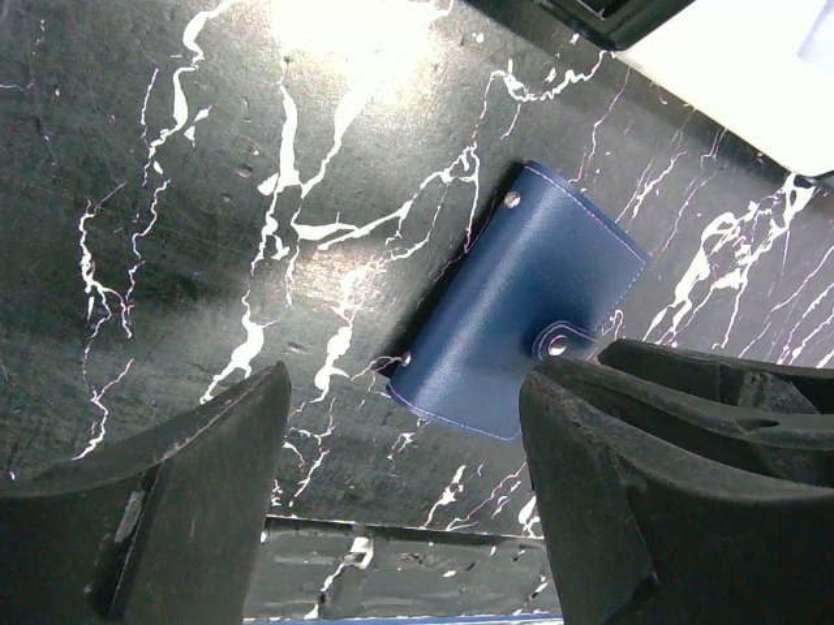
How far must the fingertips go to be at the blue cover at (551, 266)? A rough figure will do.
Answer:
Around 3 inches
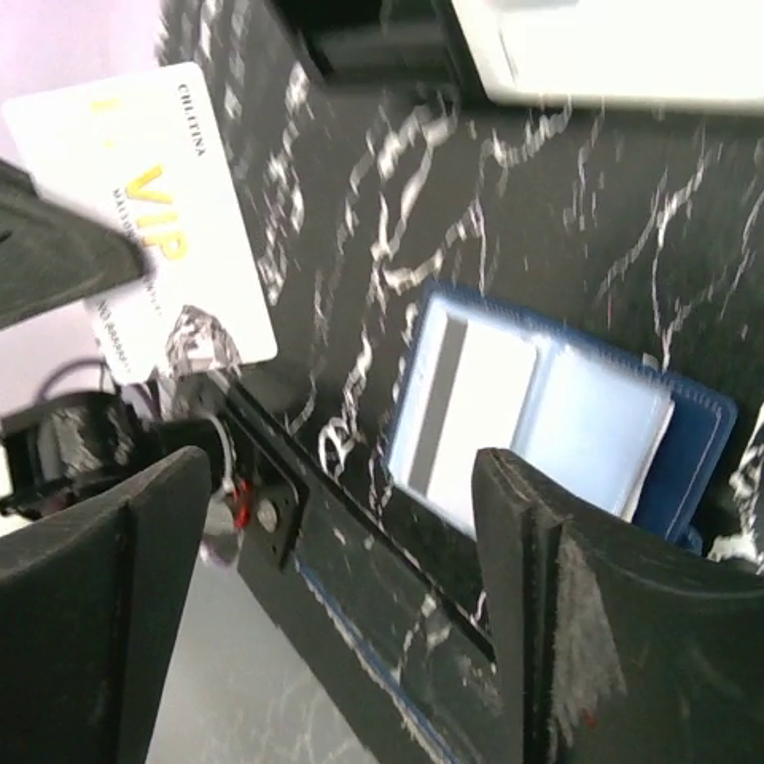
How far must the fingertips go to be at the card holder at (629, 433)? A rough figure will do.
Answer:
Around 4 inches
